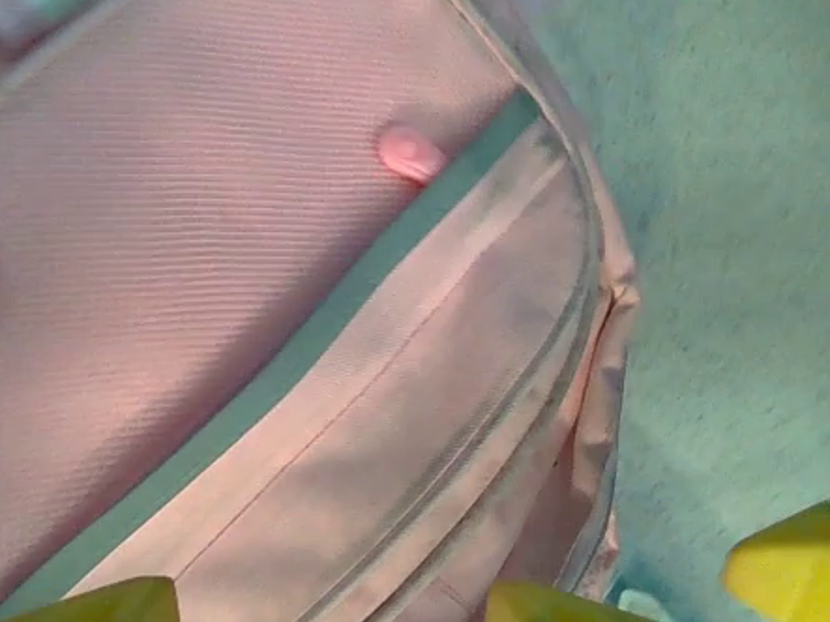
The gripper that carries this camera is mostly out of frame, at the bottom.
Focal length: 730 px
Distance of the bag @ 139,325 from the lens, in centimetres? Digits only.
18
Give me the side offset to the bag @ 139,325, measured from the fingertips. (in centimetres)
5 to the left
